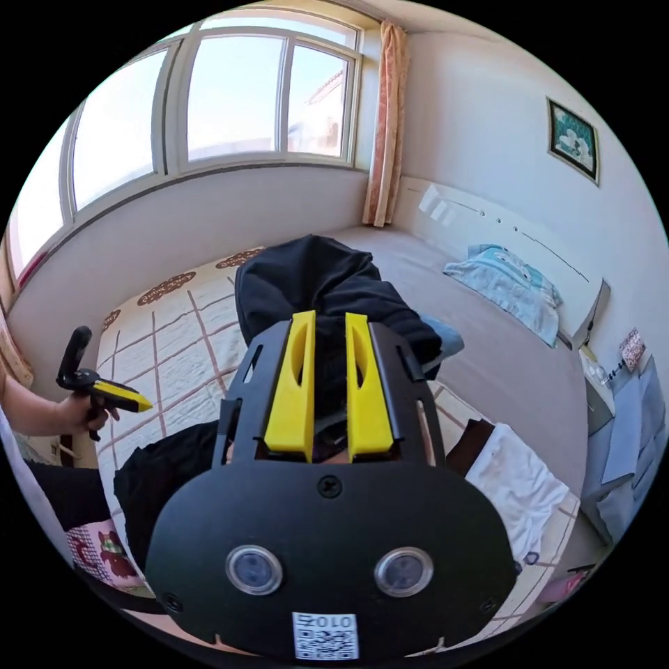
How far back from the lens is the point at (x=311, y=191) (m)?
1.081 m.
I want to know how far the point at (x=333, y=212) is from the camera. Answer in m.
1.285 m.
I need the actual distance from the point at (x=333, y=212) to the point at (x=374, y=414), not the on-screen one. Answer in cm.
156.7 cm.
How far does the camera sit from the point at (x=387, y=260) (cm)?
102.5 cm.
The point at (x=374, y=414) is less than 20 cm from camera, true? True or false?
True.
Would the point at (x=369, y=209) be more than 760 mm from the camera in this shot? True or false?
True.
